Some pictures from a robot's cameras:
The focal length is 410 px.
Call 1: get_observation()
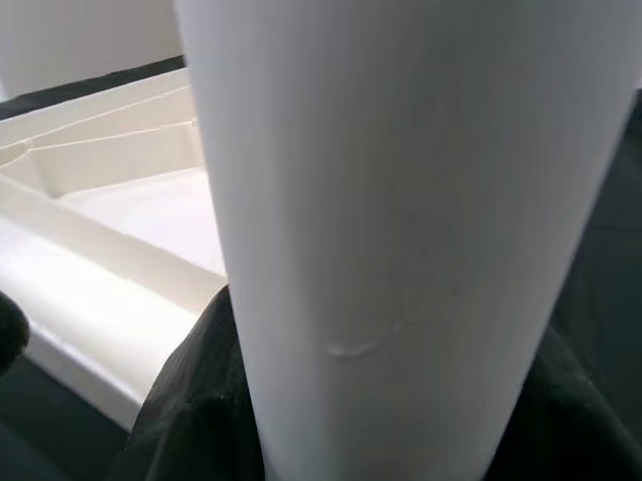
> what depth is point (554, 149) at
Around 4.9 centimetres.
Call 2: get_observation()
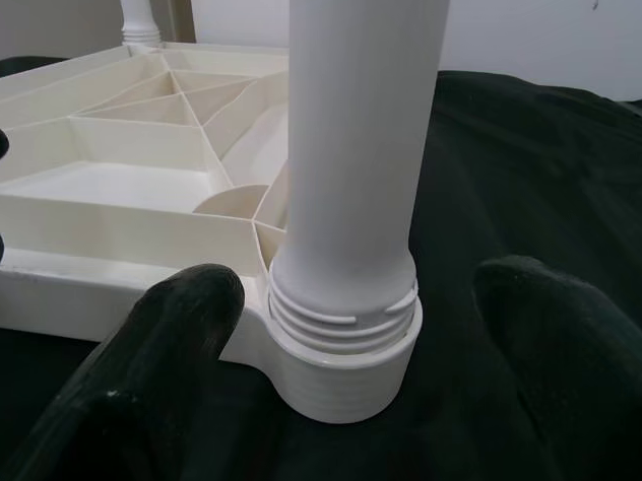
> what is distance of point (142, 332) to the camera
Around 6.6 centimetres.
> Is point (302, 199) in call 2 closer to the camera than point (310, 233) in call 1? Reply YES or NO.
NO.
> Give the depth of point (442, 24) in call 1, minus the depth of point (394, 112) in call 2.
-5.4 centimetres.
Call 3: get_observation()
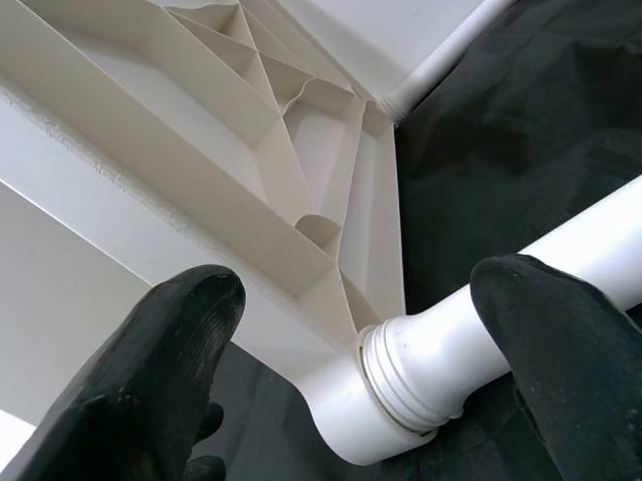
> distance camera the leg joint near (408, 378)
Around 16.3 centimetres.
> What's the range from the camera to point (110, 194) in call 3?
Around 15.0 centimetres.
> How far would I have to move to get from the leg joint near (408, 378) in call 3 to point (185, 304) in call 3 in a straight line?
Around 11.6 centimetres.
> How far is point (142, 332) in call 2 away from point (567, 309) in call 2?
Around 7.1 centimetres.
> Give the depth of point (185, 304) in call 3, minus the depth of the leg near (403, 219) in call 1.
2.4 centimetres.
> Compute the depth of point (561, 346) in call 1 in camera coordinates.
Around 6.2 centimetres.
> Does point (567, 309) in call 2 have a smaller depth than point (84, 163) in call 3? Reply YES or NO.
YES.
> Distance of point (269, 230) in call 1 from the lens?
Around 5.7 centimetres.
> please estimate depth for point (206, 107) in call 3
Around 26.3 centimetres.
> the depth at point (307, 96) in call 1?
Around 4.6 centimetres.
